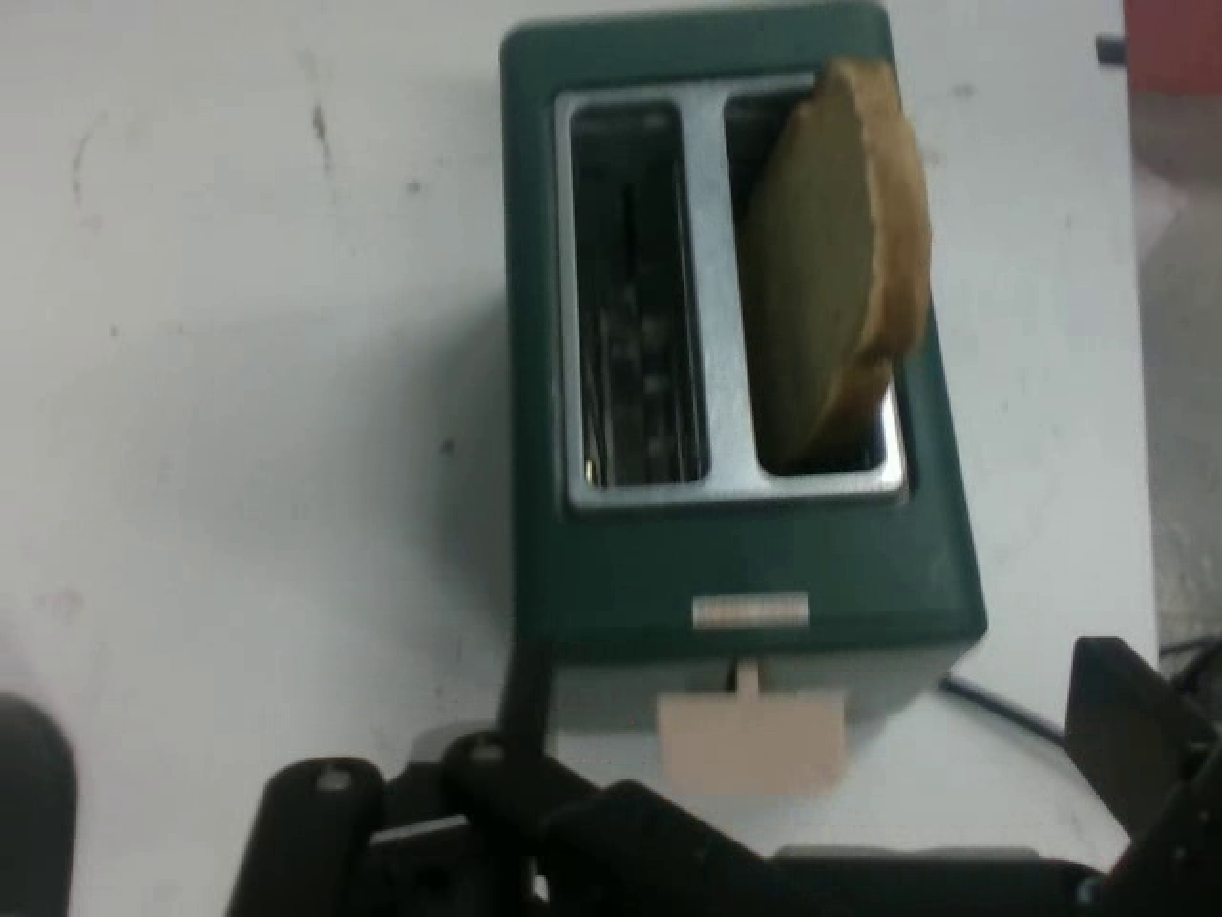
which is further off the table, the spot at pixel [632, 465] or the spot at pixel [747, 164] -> The spot at pixel [747, 164]
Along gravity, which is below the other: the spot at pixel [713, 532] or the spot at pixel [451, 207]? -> The spot at pixel [451, 207]
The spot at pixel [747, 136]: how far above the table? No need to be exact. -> 145 millimeters
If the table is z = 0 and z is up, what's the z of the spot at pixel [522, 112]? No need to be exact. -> 155 millimeters
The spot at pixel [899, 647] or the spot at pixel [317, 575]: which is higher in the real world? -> The spot at pixel [899, 647]
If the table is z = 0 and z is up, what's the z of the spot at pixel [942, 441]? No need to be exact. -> 156 millimeters
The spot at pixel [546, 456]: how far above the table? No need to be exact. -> 159 millimeters
